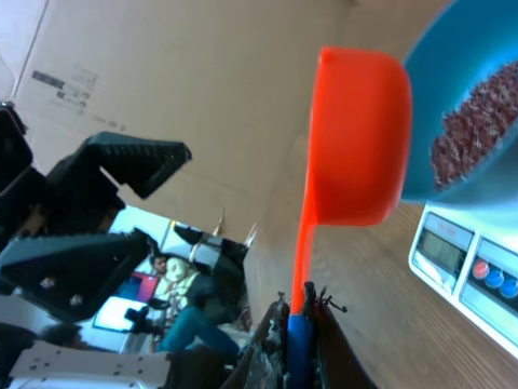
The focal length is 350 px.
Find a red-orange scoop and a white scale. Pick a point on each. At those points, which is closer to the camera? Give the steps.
Red-orange scoop: pixel (362, 95), depth ≈ 9.9 cm
White scale: pixel (503, 255), depth ≈ 25.1 cm
Depths: 9.9 < 25.1
Closer: red-orange scoop
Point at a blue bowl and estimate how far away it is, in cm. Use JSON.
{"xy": [487, 32], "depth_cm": 27.6}
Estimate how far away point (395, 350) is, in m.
0.346
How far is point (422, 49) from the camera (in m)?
0.301
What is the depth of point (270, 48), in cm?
94.1
